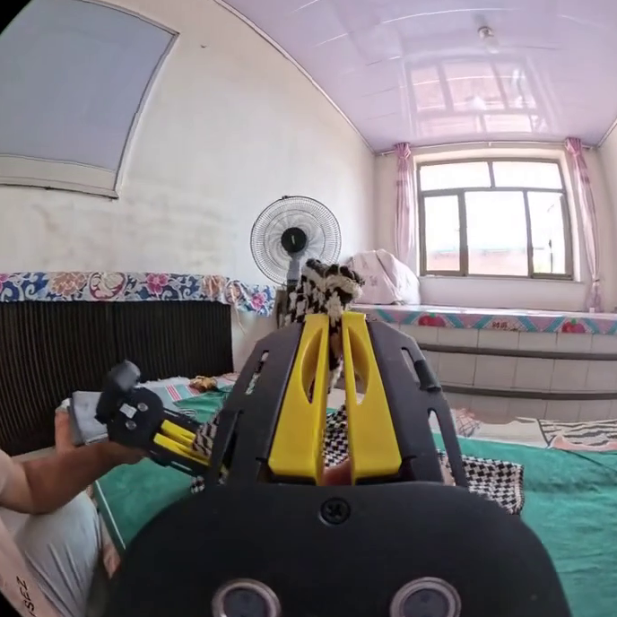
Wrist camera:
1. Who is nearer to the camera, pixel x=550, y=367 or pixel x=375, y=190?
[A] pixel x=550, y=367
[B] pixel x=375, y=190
[A] pixel x=550, y=367
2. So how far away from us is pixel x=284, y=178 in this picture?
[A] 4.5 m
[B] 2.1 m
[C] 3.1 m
[B] 2.1 m
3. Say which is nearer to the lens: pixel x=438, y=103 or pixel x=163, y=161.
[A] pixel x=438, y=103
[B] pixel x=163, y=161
[B] pixel x=163, y=161
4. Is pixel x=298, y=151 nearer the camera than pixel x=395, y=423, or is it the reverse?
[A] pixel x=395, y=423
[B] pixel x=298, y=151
[A] pixel x=395, y=423
